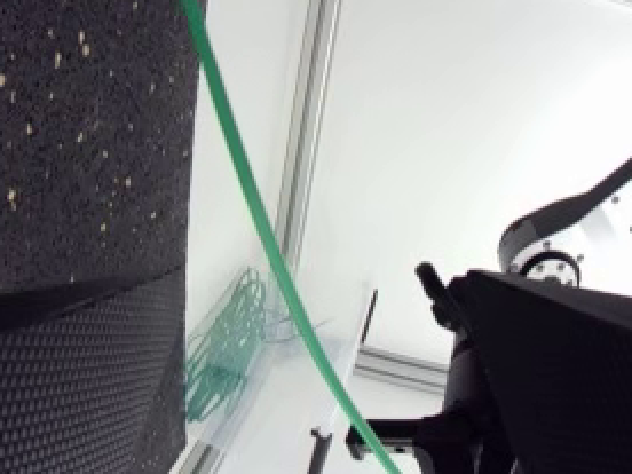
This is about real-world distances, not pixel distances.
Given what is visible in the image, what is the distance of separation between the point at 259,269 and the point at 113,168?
0.413m

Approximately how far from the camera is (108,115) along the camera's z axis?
0.282 metres

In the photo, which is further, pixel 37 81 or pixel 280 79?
pixel 280 79

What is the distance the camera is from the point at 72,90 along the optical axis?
0.792 feet

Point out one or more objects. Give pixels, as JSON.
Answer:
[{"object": "strap", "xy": [285, 278]}]

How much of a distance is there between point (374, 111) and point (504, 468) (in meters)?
0.602

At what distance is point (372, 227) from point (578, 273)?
542 mm

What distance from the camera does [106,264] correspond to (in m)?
0.329

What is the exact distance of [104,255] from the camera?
1.060 ft

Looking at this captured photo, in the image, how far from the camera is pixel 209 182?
50.7cm

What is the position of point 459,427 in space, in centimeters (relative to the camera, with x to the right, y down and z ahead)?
(7.7, 10.7, 26.8)

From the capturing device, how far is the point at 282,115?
0.704 m

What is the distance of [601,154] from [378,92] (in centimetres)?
35.3

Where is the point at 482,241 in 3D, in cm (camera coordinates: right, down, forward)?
(26.5, 1.2, 80.8)

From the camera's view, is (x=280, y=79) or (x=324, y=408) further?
(x=280, y=79)

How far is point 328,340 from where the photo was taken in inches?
22.66

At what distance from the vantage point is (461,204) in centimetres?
78.8

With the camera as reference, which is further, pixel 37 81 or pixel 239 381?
pixel 239 381
